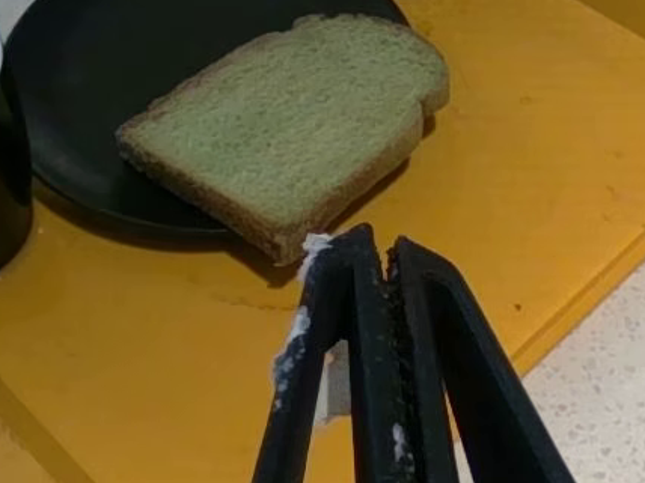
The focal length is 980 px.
The depth at the spot at (29, 438) is 14.2 inches.
The depth of the yellow tray seen at (624, 83) is 20.0 inches.
The photo places the spot at (213, 379) at a depth of 15.5 inches.
